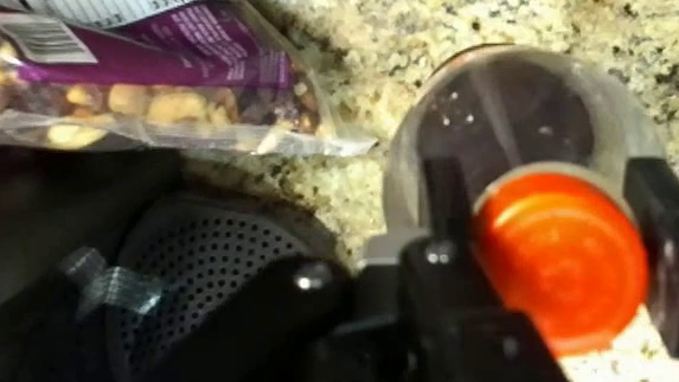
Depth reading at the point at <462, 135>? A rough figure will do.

19 centimetres

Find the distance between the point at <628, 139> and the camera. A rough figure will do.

19 centimetres

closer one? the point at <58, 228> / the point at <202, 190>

the point at <58, 228>

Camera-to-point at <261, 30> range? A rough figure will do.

37 centimetres

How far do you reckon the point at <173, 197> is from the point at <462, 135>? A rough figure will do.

26 centimetres

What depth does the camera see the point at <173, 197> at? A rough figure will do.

43 centimetres

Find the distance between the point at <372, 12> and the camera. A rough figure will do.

41 centimetres

